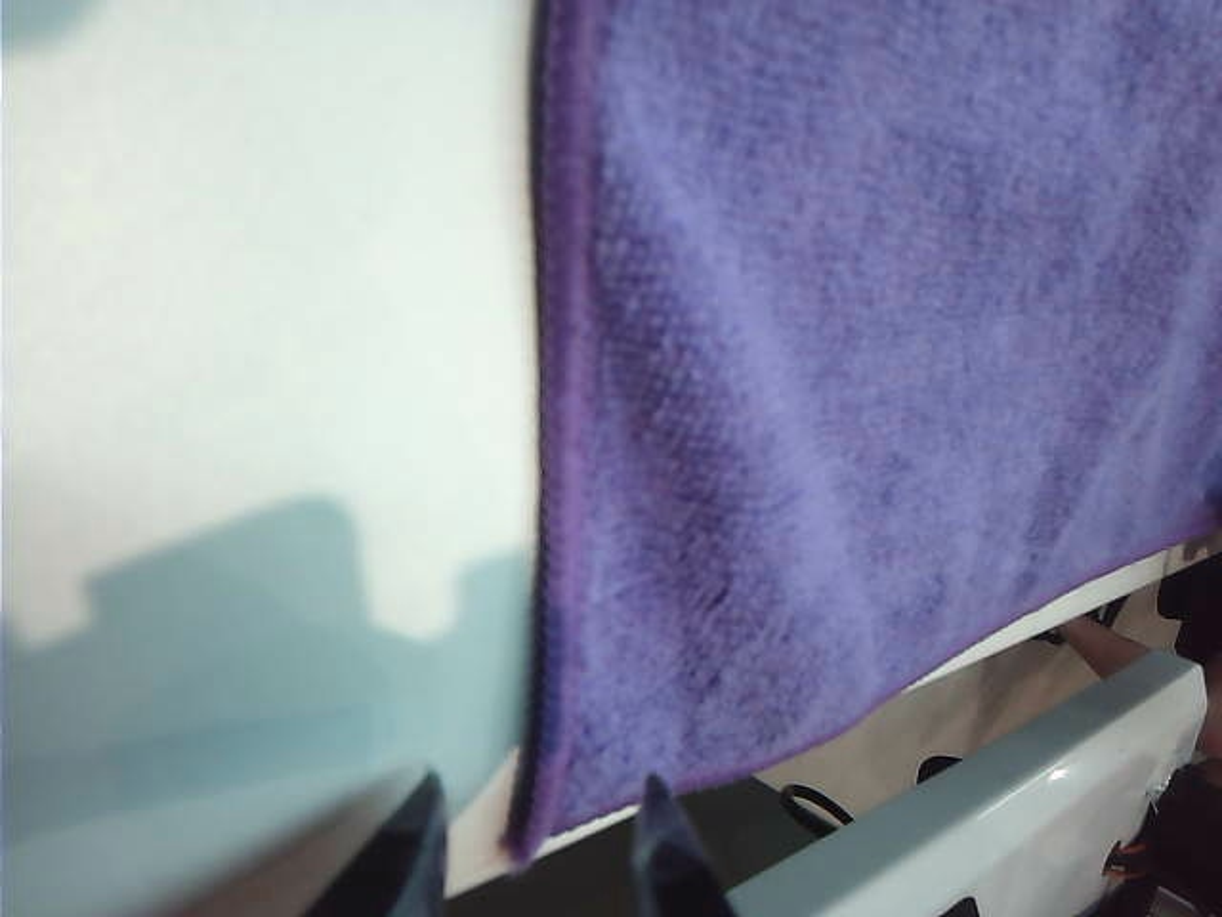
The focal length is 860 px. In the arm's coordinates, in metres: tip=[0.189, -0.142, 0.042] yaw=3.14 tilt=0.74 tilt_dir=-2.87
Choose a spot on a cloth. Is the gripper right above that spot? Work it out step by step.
Cloth: at (881, 258)
Where the gripper would land: (448, 721)
Gap right in the image ≈ 0.076 m
Gap up in the image ≈ 0.054 m
Image right, in the arm's axes = (cos(yaw), sin(yaw)) = (cos(3.14), sin(3.14)) = (-1.000, 0.002)
Image up, in the arm's axes = (-sin(yaw), cos(yaw)) = (-0.002, -1.000)
Move = gap right × image right + gap up × image up = 0.076 × (-1.000, 0.002) + 0.054 × (-0.002, -1.000) = (-0.076, -0.054) m
New position = tip + move = (0.189, -0.142) + (-0.076, -0.054) = (0.113, -0.196) m
Distance to move = √((-0.076)² + (-0.054)²) = 0.093 m
Lined up (within 0.02 m)? 0.093 ≥ 0.02, so no
